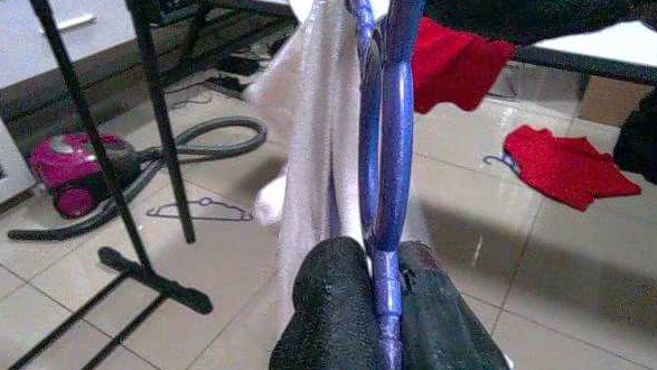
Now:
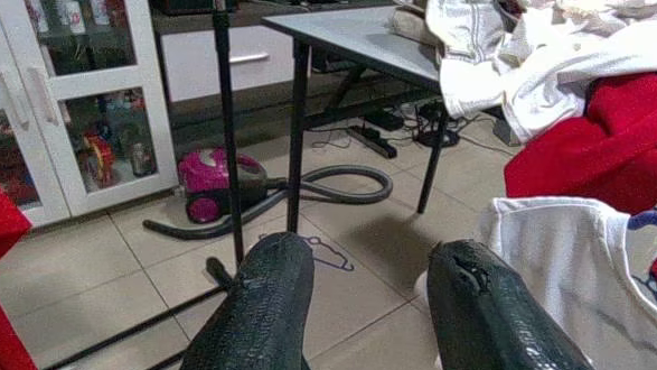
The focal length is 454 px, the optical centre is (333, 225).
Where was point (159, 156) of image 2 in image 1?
[1, 157]
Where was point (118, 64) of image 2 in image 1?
out of view
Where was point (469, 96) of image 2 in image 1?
hidden
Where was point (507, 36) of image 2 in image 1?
out of view
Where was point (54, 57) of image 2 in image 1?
out of view
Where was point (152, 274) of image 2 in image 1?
[40, 284]
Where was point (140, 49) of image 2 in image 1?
out of view
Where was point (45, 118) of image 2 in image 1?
out of view
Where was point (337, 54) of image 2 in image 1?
out of view
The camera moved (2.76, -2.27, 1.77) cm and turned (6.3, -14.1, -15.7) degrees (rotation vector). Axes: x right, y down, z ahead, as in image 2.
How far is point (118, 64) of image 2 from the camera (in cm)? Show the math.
Same point in image 1: out of view, so can't triangulate
Depth by eye ≈ 128.9 cm
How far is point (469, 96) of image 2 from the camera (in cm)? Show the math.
Same point in image 1: hidden, so can't triangulate
Depth by eye ≈ 61.0 cm
